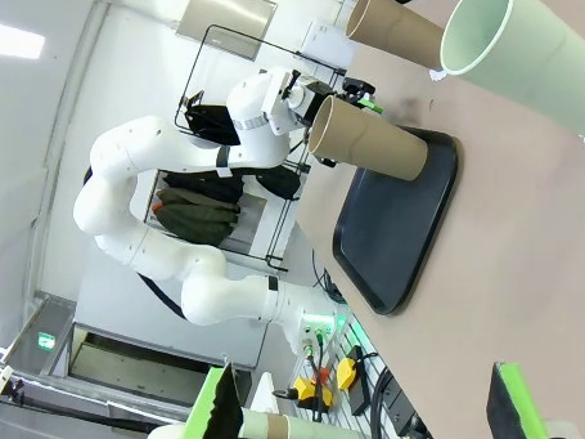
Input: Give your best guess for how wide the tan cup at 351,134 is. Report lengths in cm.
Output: 7.3 centimeters
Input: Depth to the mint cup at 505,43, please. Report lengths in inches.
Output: 10.8 inches
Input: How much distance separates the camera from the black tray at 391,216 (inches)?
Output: 28.1 inches
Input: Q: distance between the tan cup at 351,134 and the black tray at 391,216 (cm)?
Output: 16.2 centimeters
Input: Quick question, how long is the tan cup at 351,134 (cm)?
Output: 17.3 centimeters
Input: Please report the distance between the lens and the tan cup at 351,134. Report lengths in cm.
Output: 60.5 centimeters
